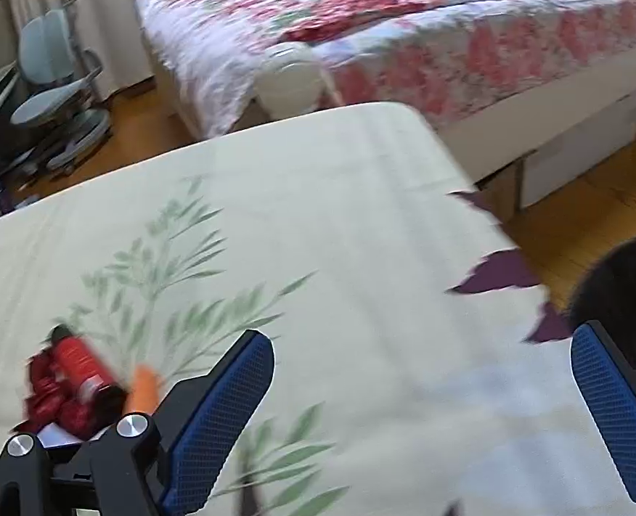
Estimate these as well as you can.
What's the z-distance of the floral quilt at (414, 11) from the camera? approx. 0.643 m
So which is further, the floral tablecloth at (269, 236) or the desk chair at (51, 83)? the desk chair
Depth check: is the spot at (510, 274) in front of the spot at (509, 38) from the camera's point of view? yep
